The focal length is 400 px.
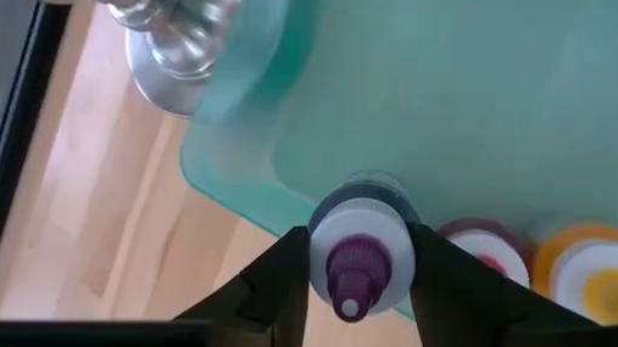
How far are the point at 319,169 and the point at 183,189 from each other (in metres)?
0.109

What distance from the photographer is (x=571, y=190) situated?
0.608ft

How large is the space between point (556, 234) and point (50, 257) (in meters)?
0.385

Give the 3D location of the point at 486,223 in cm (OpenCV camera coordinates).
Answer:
(8.9, 2.5, 19.3)

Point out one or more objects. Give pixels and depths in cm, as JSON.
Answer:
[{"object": "teal bin", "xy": [516, 101], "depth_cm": 20.0}, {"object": "purple-tipped bottle", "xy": [356, 264], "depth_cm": 8.6}]

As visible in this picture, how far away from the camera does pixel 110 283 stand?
0.315 metres

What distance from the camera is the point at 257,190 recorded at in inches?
10.33

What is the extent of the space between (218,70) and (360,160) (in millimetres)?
94

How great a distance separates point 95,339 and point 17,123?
0.410 meters

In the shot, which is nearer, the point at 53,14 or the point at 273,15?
the point at 273,15

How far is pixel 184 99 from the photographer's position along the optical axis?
0.253 meters

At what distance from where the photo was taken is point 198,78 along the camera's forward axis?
0.245 meters

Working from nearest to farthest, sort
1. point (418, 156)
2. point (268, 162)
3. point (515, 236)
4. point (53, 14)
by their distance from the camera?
point (515, 236)
point (418, 156)
point (268, 162)
point (53, 14)

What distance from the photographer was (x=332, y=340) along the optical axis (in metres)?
0.231

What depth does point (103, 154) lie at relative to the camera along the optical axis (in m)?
0.330

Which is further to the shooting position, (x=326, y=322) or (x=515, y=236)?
(x=326, y=322)

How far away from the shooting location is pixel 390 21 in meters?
0.234

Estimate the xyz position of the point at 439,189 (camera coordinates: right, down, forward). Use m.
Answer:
(0.071, 0.009, 0.212)
